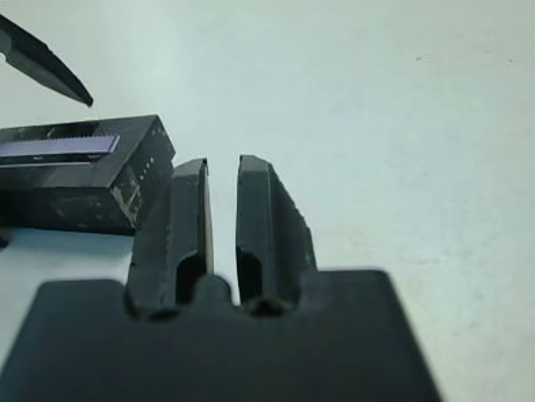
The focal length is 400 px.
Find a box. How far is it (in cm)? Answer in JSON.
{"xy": [90, 176], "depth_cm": 18.1}
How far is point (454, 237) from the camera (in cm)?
15.2
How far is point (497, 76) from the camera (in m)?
0.22
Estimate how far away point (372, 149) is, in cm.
20.2
